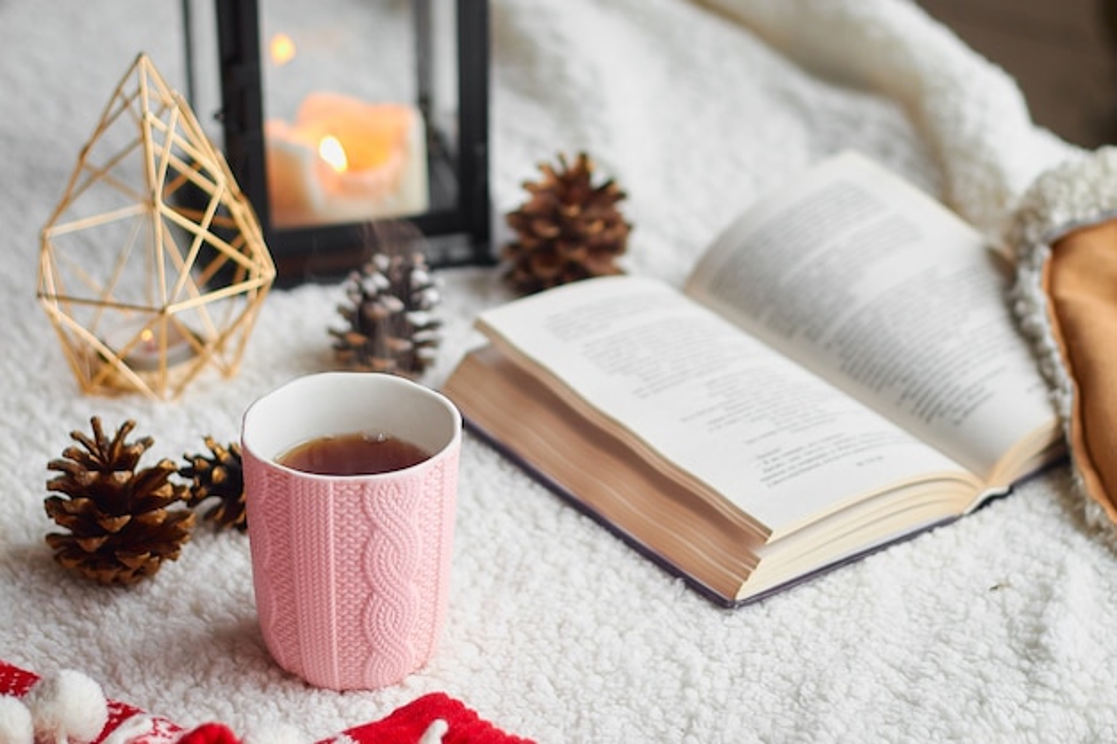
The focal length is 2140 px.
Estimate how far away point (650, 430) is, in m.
0.867
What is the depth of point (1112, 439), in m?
0.884
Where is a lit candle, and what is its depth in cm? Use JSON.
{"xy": [347, 163], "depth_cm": 101.9}
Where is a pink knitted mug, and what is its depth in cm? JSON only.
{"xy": [352, 530], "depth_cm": 73.5}
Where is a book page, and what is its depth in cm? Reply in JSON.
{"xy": [711, 398], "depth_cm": 89.0}
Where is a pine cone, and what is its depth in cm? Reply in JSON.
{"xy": [115, 509], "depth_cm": 80.3}
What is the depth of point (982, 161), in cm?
110.0
